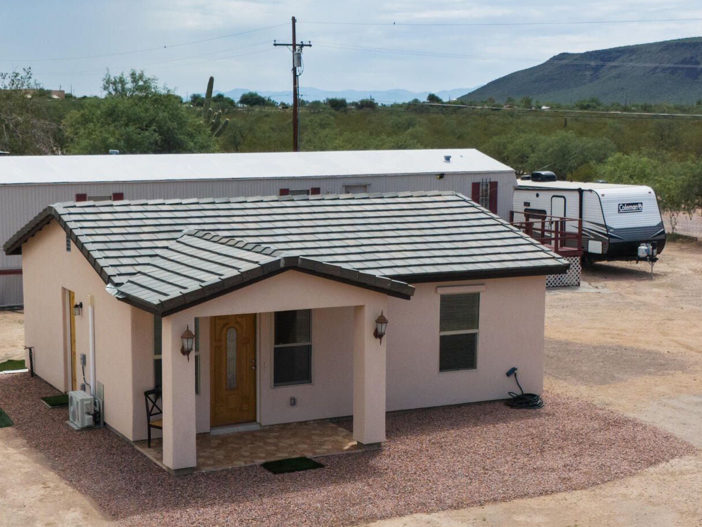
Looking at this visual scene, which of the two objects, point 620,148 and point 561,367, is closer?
point 561,367

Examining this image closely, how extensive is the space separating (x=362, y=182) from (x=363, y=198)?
39.8 feet

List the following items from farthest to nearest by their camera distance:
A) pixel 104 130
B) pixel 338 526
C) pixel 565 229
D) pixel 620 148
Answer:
1. pixel 620 148
2. pixel 104 130
3. pixel 565 229
4. pixel 338 526

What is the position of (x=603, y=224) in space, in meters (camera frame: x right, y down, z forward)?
(6.83, -1.04, 29.71)

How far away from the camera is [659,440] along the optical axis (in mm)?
14092

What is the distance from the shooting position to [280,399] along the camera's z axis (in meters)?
14.3

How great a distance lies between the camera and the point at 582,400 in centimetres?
1616

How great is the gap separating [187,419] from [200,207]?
425 cm

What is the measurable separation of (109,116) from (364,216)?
35.6 metres

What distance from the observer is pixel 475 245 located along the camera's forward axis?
15.9 m

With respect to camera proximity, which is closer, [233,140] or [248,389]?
[248,389]

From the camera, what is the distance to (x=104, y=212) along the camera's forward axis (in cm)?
1495

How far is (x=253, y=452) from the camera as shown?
43.0 ft

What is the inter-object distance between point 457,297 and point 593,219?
15472 millimetres

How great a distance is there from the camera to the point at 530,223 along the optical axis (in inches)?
1237

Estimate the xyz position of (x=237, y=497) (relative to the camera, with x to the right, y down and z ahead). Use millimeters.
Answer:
(-1239, 2548, 11531)

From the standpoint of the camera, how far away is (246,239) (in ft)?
47.9

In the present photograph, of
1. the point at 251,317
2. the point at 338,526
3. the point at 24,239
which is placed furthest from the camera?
the point at 24,239

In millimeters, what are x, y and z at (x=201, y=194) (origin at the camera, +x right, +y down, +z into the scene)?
(-3720, -1710, 26421)

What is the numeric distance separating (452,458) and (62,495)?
15.5ft

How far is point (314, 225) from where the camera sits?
1551 centimetres

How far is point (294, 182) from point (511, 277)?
1288 centimetres

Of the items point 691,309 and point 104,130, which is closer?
point 691,309
